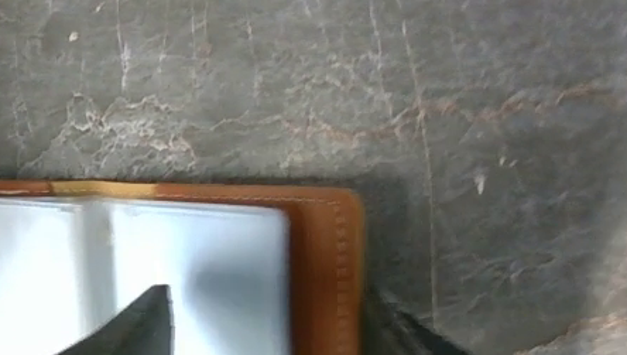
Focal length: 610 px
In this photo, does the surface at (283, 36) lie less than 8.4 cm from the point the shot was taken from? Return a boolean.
False
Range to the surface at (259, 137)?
16.0 cm.
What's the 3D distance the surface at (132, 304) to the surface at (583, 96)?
10.5 cm.
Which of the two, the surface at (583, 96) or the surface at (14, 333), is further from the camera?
The surface at (14, 333).
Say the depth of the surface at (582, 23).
13.3 cm.
